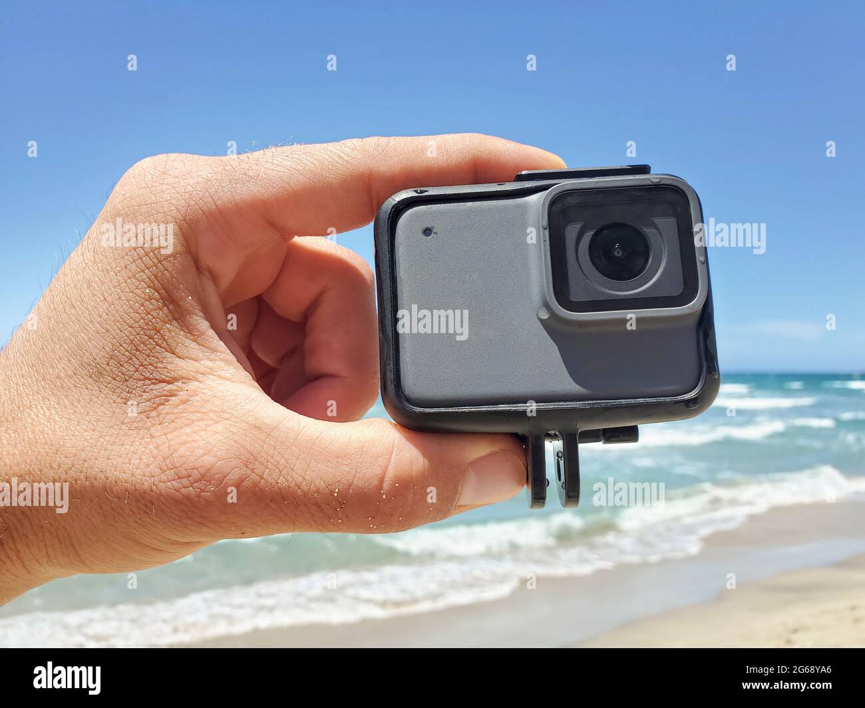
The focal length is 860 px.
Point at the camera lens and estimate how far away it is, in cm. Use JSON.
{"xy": [619, 252], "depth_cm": 17.9}
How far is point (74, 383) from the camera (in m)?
0.179
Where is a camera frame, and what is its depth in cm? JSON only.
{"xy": [547, 414], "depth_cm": 17.3}
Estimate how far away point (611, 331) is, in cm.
17.3
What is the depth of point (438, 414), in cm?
17.4
